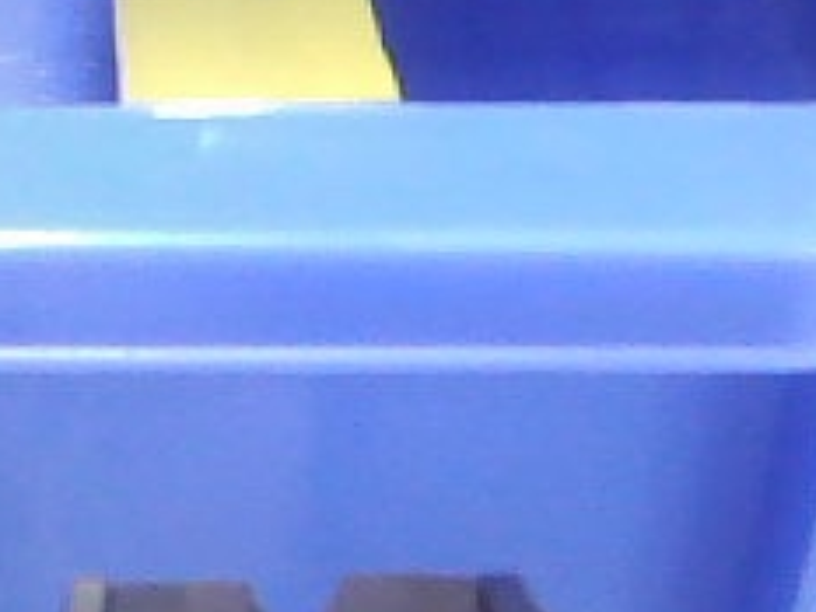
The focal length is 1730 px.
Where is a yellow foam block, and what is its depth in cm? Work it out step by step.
Location: (253, 36)
Edge pixels: (118, 47), (380, 31)
Apparent span = sqrt((380 - 118)^2 + (47 - 31)^2) = 262 px
Actual span: about 6.0 cm
Depth = focal length * actual span / apparent span = 1730 * 6.0 / 262 = 39.6 cm
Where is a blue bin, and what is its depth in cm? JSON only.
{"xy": [229, 501], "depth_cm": 18.8}
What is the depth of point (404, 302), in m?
0.160
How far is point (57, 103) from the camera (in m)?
0.478
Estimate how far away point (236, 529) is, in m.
0.191
